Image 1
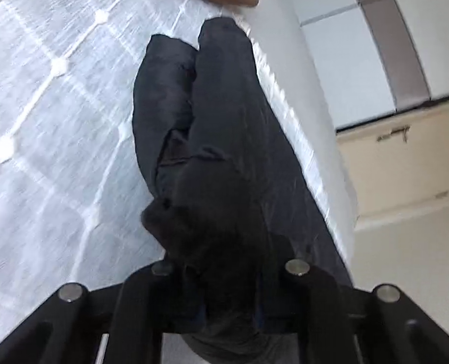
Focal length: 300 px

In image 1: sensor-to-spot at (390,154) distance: 2.48 metres
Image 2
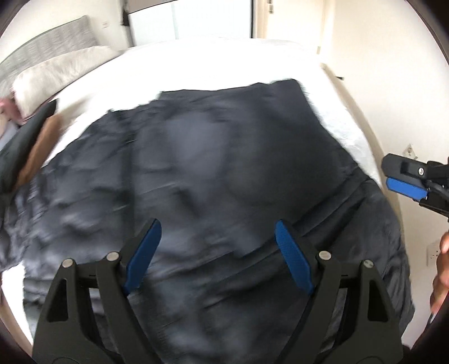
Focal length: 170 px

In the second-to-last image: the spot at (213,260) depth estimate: 0.09 metres
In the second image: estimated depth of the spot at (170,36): 1.59 metres
